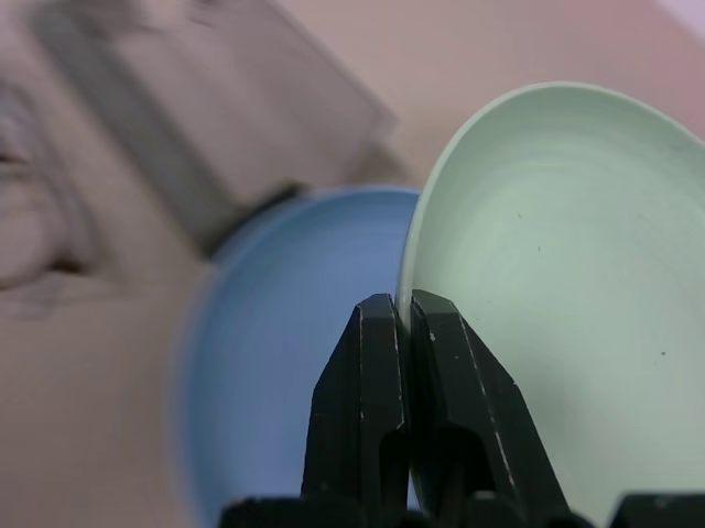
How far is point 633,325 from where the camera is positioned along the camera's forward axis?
151 millimetres

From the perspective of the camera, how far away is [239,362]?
16.6cm

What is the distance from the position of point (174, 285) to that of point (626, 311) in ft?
0.55

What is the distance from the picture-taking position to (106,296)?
0.16 metres

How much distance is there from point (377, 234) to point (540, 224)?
79mm

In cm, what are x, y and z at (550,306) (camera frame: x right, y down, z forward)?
(6.5, 1.3, 14.0)

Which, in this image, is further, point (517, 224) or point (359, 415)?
point (517, 224)

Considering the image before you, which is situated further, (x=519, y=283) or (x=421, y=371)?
(x=519, y=283)

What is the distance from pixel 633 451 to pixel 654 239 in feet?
0.25

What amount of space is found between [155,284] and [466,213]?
11.9 cm

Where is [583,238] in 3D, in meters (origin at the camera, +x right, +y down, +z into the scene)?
(0.082, -0.010, 0.152)

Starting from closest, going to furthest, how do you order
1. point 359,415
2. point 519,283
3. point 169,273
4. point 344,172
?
point 359,415 < point 519,283 < point 169,273 < point 344,172

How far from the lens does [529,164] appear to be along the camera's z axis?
0.484 ft

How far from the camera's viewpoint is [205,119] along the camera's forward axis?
8.23 inches

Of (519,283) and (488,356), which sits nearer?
(488,356)

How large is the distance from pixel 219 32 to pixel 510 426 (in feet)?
0.82

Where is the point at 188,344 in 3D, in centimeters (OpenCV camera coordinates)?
(-5.9, 2.9, 16.0)

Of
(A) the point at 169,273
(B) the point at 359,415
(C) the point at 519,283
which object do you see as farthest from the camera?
(A) the point at 169,273

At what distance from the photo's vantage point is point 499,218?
13.9cm

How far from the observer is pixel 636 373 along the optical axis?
0.477ft

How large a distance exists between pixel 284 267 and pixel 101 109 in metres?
0.11

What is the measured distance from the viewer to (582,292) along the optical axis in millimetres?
146

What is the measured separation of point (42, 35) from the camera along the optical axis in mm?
206
